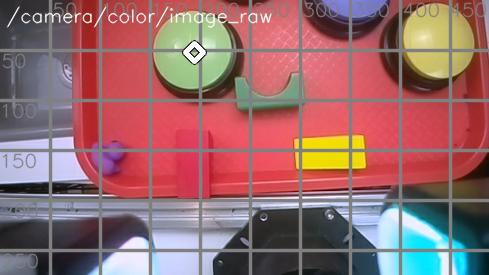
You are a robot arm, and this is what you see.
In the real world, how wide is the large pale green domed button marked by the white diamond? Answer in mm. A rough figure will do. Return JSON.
{"estimate_mm": 74}

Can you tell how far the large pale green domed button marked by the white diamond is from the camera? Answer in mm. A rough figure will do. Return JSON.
{"estimate_mm": 254}

